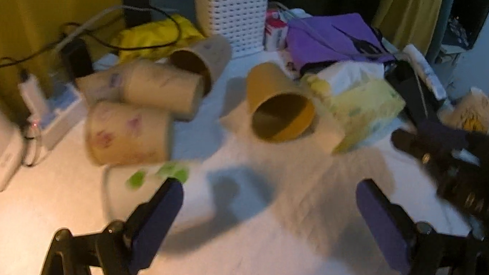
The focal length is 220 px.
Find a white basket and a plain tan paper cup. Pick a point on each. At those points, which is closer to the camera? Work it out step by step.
White basket: pixel (234, 15), depth: about 29.6 cm
Plain tan paper cup: pixel (282, 113), depth: about 26.9 cm
Comparison: 26.9 < 29.6
Closer: plain tan paper cup
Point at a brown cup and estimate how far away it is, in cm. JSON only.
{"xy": [206, 57], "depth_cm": 24.5}
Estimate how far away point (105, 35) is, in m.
0.246
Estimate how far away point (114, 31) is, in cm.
26.2
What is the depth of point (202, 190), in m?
0.153
